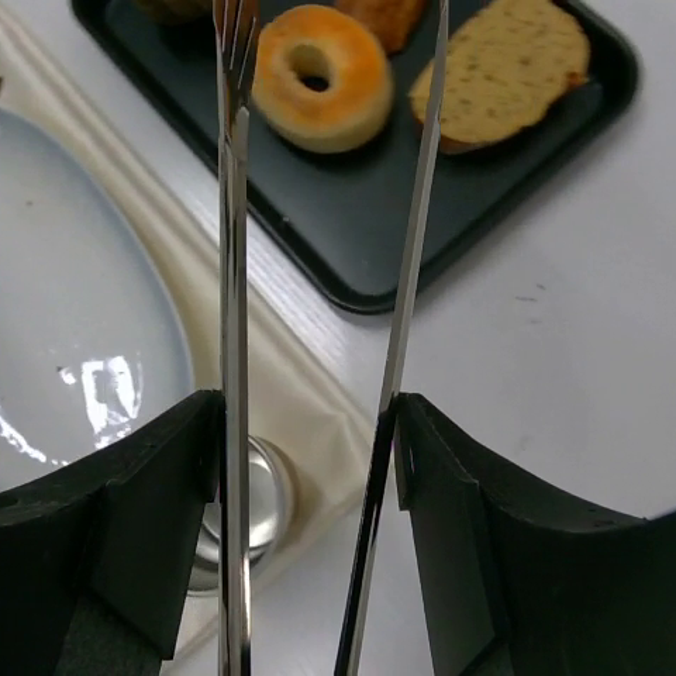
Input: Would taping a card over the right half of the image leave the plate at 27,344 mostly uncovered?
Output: yes
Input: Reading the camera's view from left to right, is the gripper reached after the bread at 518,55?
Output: no
